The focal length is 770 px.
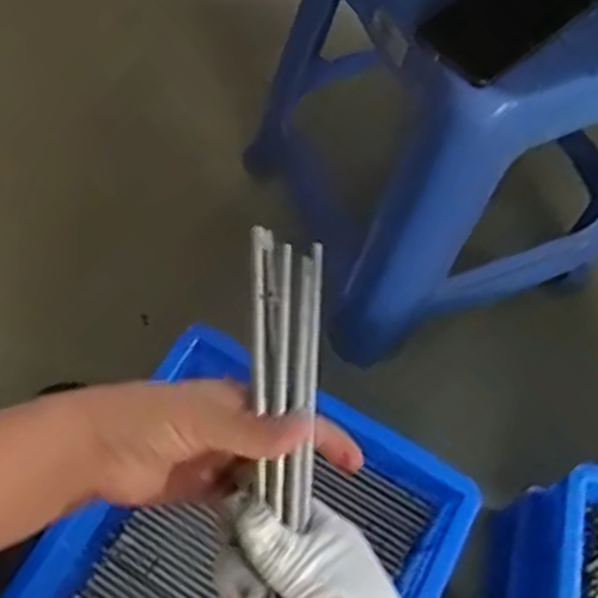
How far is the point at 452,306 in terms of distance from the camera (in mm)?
940

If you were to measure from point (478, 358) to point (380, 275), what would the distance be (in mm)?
181

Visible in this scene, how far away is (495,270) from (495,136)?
0.263m

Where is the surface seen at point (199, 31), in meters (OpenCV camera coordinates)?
(-0.179, -0.475, 1.351)

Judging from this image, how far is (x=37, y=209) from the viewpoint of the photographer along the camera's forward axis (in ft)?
4.653

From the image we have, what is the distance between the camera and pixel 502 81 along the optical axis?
62.9 centimetres

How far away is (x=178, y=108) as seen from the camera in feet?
4.560

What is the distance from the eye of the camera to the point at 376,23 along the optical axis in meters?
0.699

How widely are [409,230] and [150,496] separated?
0.453 metres

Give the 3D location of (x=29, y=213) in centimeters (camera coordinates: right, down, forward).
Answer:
(-51.6, -16.4, 141.9)

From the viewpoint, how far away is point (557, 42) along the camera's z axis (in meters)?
0.657

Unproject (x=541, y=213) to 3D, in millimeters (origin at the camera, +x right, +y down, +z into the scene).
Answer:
(305, -111, 1051)

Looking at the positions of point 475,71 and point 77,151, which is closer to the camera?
point 475,71

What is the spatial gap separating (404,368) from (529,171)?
31.1cm

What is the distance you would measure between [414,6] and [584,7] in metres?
0.135

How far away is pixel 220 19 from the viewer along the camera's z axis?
1.339 metres

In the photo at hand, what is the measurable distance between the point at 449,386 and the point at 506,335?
0.093m

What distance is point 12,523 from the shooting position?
0.378m

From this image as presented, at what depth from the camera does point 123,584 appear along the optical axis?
723mm
